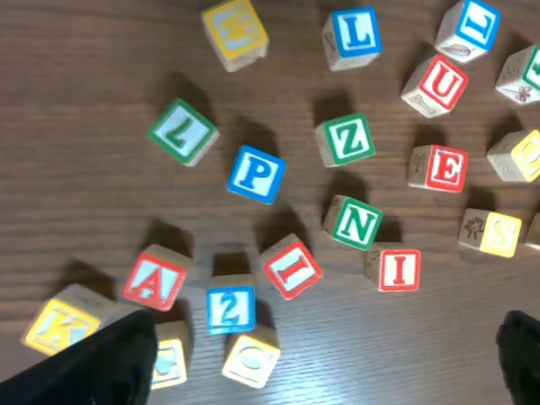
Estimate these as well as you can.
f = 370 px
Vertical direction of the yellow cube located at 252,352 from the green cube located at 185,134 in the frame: down
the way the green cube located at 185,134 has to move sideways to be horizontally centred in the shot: right.
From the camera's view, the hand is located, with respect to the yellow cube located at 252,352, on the right.
